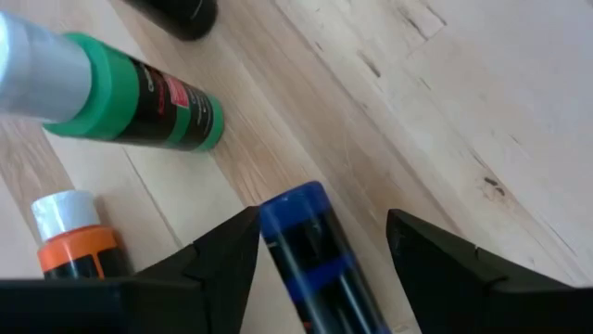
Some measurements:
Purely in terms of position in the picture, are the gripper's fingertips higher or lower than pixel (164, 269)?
higher
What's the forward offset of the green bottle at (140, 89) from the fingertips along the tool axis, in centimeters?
1.1 cm
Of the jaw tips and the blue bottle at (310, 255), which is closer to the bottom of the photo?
the blue bottle at (310, 255)
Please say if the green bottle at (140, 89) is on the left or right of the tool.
left
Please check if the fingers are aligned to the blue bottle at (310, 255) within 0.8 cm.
no
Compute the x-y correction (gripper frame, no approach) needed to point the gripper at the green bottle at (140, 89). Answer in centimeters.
6.5 cm left; 4.5 cm up
